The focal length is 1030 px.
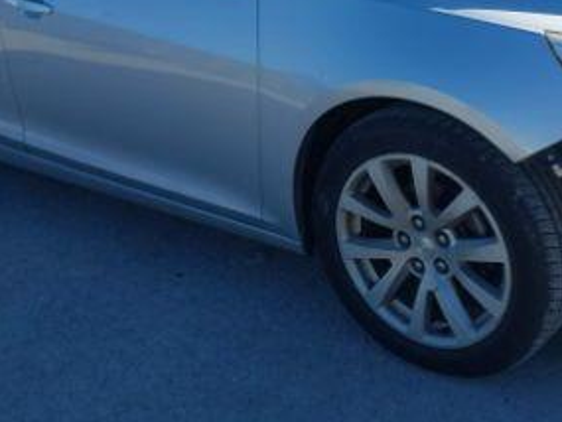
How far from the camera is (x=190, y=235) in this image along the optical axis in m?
4.12

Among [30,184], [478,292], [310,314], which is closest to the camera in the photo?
[478,292]

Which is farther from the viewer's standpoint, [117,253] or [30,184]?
[30,184]

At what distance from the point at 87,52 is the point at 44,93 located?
1.18 ft

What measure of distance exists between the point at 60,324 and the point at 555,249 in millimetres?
1753

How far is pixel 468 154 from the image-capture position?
2.71 meters

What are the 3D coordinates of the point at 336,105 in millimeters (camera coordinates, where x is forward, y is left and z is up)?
(2939, -158, 302)

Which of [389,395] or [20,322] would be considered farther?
[20,322]

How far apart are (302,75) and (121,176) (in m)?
1.03

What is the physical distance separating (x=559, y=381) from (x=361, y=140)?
0.91 metres

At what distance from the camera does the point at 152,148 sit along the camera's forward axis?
3.57 m

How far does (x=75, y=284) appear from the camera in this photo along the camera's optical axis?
12.6 ft

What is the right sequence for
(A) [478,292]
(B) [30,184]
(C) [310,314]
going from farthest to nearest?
(B) [30,184]
(C) [310,314]
(A) [478,292]

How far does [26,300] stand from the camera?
149 inches

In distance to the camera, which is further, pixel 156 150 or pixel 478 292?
pixel 156 150

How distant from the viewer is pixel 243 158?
3284 millimetres

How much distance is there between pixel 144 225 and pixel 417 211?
1611 mm

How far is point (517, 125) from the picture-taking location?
8.48 feet

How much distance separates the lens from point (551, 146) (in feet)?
8.41

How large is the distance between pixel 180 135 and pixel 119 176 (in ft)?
1.37

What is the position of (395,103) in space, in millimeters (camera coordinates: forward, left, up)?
(2863, -320, 300)

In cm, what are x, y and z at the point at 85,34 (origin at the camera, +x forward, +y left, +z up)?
(357, 67, 61)

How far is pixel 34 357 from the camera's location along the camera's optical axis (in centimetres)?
343
